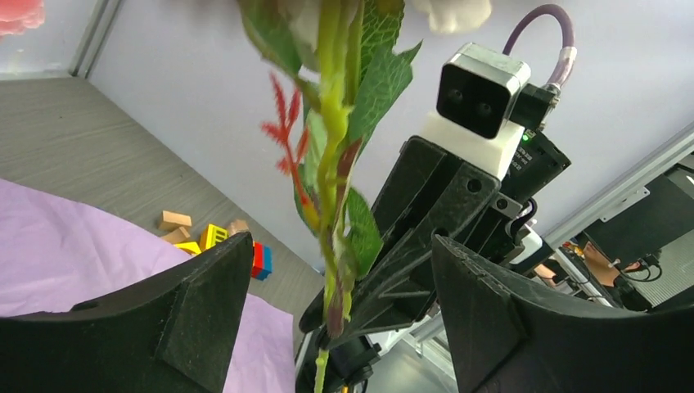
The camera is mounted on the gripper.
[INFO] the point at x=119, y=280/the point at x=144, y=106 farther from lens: the point at x=144, y=106
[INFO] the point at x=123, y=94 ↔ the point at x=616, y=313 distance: 95.1 cm
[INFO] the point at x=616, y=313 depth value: 6.4 cm
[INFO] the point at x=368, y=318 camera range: 18.8 cm
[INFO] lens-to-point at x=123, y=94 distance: 79.3 cm
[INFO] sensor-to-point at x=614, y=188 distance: 70.8 cm
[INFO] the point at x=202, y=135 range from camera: 80.0 cm
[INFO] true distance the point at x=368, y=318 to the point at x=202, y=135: 72.9 cm
